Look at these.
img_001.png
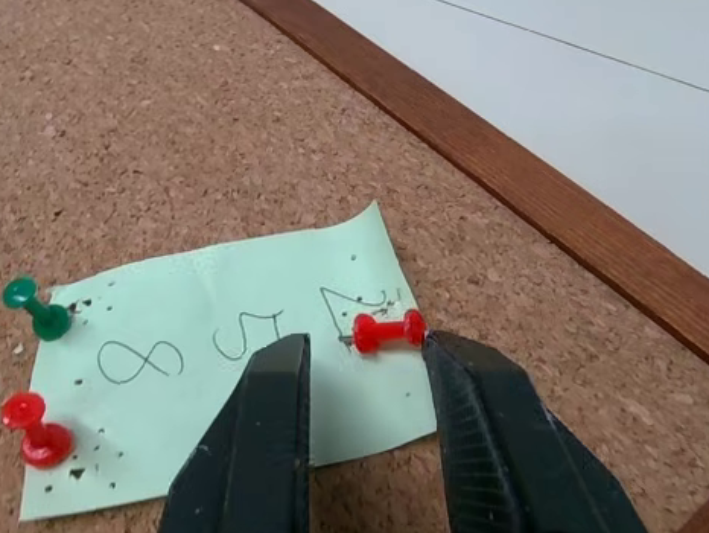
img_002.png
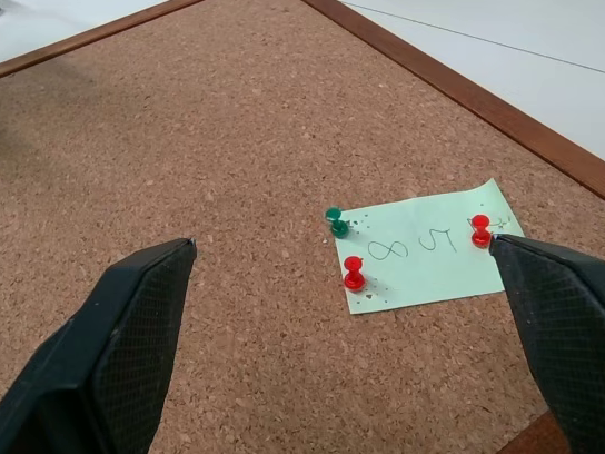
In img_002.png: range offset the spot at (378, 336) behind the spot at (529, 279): 0.07 meters.
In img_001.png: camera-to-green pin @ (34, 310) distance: 0.11 meters.
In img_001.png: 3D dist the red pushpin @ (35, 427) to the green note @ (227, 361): 0.04 meters.
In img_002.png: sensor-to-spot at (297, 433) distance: 0.14 meters.
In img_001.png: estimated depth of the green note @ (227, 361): 0.11 meters.
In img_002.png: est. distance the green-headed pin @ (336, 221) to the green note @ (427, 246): 0.04 meters.
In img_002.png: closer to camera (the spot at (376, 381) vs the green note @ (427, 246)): The spot at (376, 381).
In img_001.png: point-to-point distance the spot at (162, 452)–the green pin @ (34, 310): 0.04 meters.
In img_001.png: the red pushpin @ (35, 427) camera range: 0.09 meters.
